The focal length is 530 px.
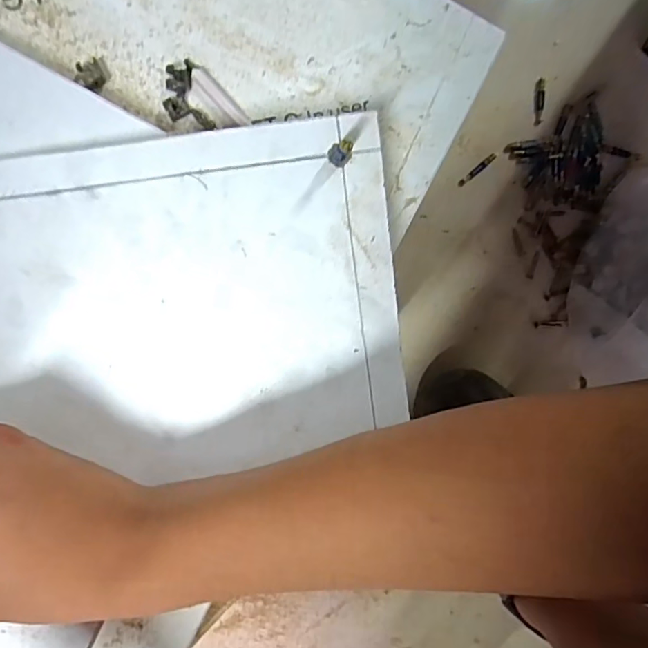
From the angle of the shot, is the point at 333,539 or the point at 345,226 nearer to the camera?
the point at 333,539

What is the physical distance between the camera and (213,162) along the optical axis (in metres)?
0.267

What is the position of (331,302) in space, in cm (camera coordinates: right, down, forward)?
(0.4, -1.1, 28.2)

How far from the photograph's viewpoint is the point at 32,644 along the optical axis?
12.65 inches

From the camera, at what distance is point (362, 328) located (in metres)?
0.285

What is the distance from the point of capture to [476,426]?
197 millimetres

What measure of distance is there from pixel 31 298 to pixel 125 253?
0.054m

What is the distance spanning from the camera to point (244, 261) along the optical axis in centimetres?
27.6

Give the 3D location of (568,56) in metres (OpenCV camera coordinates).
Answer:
(0.231, -0.253, 0.505)

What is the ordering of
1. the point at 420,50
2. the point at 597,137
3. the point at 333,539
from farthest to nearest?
the point at 597,137, the point at 420,50, the point at 333,539

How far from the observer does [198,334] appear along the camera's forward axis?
28.3cm

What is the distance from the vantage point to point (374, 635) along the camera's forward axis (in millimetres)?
592

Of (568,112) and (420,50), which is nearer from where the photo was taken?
(420,50)

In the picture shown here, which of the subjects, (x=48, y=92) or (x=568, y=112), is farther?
(x=568, y=112)

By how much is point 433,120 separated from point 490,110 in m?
0.243

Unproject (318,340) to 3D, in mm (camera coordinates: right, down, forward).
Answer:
(-3, 9, 285)

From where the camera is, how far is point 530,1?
489mm

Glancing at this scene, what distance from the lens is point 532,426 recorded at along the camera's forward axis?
186 mm

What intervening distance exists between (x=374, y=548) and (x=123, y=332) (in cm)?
16.6

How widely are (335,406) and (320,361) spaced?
0.086 ft

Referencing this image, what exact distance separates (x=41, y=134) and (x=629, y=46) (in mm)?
518

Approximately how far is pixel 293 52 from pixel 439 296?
306 mm

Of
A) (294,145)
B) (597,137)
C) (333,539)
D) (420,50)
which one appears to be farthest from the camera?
(597,137)
